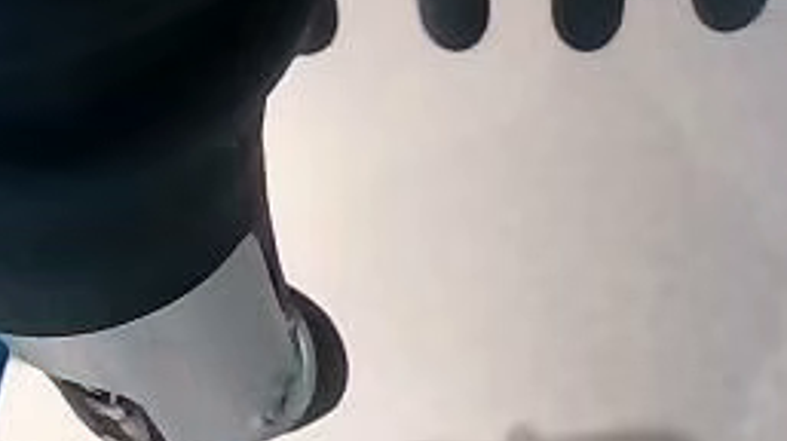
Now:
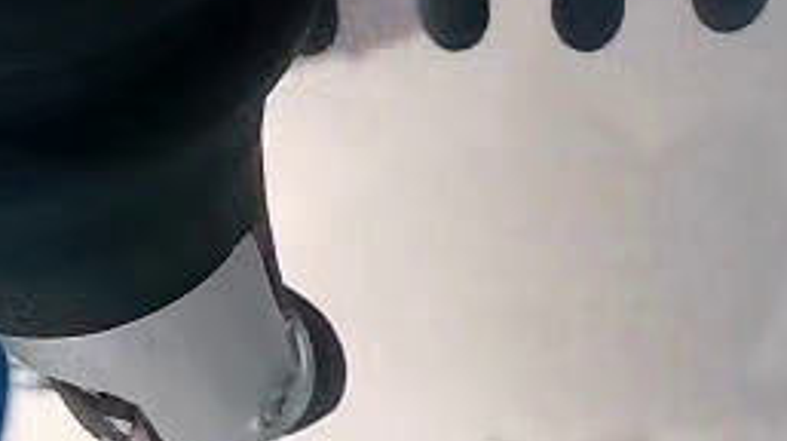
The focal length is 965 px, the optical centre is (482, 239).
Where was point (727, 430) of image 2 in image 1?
[756, 415]
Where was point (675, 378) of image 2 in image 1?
[702, 360]
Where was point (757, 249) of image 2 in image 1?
out of view
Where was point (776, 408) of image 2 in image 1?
out of view
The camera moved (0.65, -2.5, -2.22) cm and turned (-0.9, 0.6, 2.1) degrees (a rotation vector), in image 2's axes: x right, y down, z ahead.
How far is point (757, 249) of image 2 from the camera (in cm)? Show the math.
Match in image 1: out of view, so can't triangulate
Estimated depth ≈ 53.2 cm
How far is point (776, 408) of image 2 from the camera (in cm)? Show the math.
Match in image 1: out of view, so can't triangulate
Estimated depth ≈ 50.3 cm
